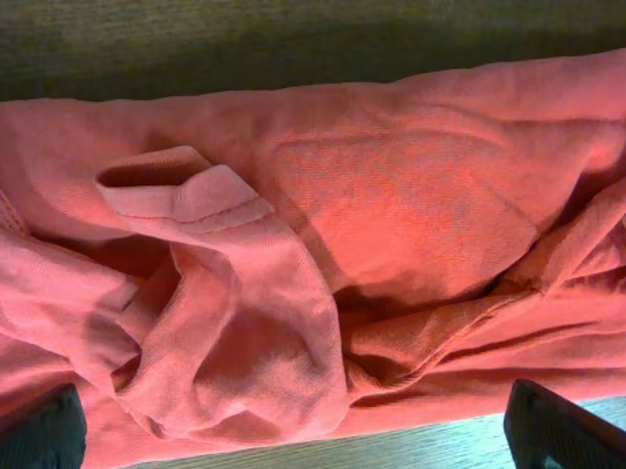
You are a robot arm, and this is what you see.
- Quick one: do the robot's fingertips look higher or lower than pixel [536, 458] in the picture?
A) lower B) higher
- B)
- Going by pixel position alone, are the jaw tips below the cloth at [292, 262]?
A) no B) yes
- B)
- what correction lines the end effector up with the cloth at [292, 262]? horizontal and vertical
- Left 0.1 centimeters, then up 0.8 centimeters
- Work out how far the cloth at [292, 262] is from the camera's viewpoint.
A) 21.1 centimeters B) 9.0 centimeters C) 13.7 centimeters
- C)
